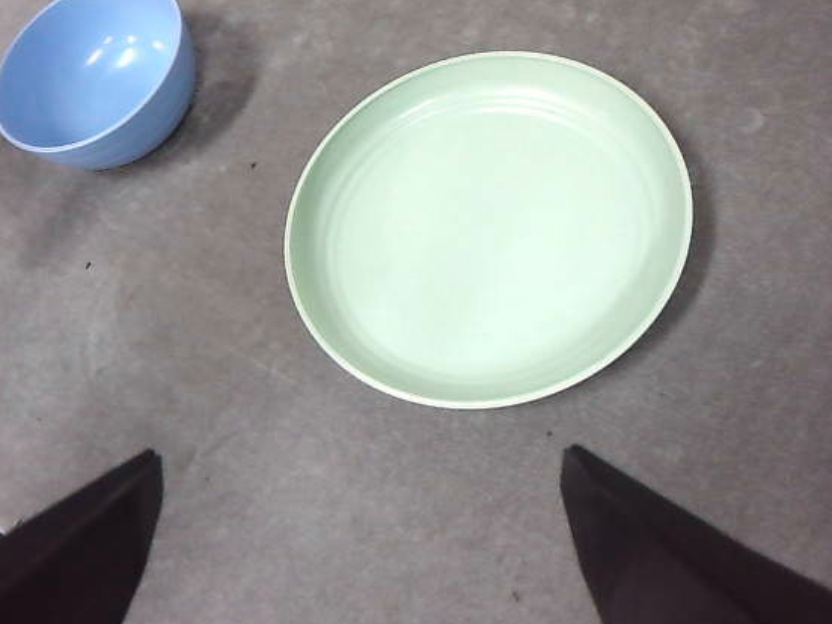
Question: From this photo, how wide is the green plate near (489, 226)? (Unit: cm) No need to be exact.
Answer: 20 centimeters

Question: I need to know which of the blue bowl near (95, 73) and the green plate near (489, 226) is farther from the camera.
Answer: the blue bowl

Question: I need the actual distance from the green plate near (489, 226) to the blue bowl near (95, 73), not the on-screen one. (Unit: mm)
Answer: 310 millimeters

